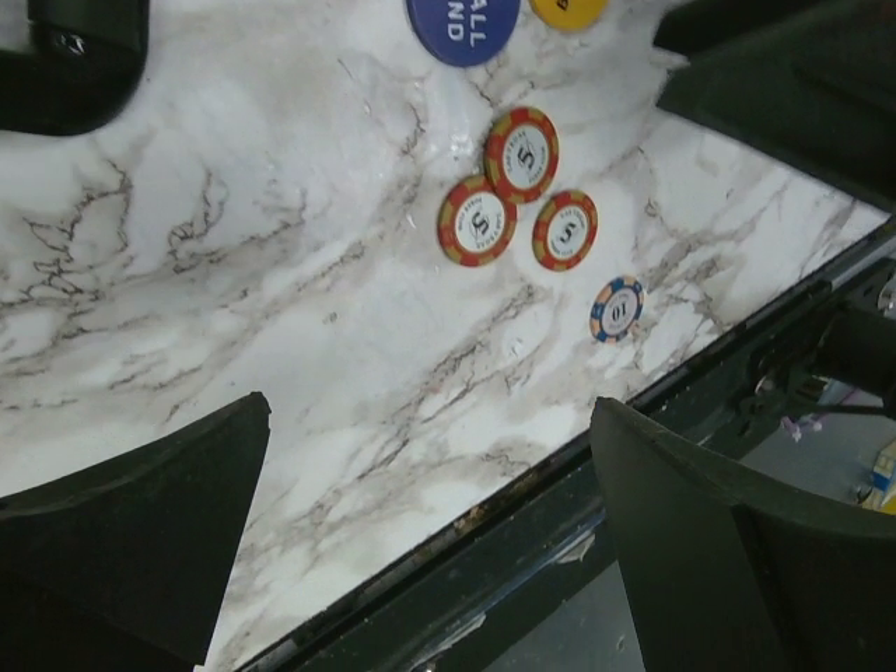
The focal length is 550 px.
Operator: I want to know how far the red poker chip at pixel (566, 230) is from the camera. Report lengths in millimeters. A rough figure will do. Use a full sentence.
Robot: Seen from the camera, the red poker chip at pixel (566, 230) lies at a depth of 268 millimeters.
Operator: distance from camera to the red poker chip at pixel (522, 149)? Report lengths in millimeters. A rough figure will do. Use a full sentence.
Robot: Seen from the camera, the red poker chip at pixel (522, 149) lies at a depth of 234 millimeters.
